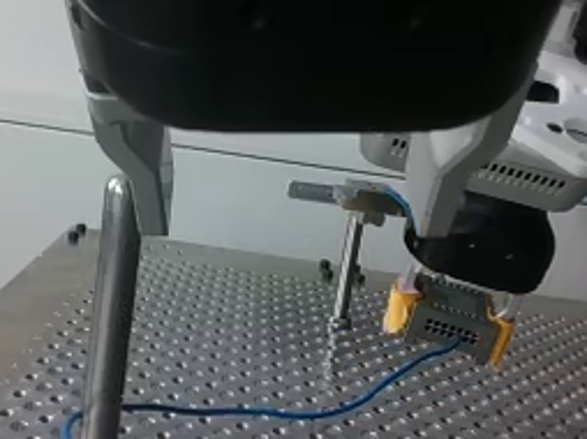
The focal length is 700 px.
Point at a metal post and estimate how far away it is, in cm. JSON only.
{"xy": [119, 255], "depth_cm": 20.0}
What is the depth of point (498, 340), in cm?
37.8
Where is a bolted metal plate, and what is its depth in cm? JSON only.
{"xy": [234, 345], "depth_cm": 47.9}
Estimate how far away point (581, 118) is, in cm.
25.1
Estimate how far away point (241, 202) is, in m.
1.164
